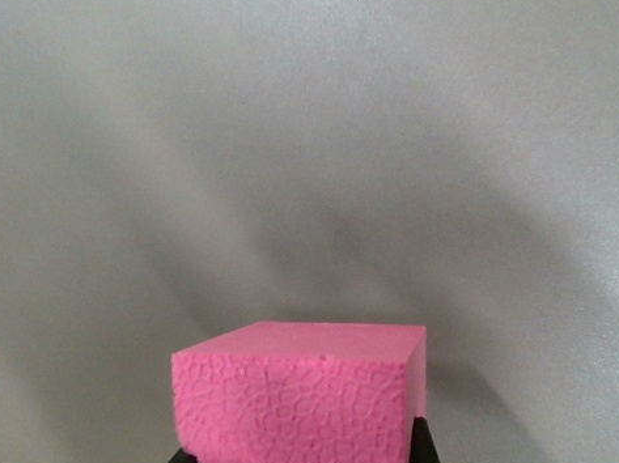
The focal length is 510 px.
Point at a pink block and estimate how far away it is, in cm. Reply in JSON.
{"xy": [295, 412], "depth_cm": 12.3}
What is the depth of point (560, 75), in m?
0.19
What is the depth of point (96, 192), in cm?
25.9
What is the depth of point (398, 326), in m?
0.20
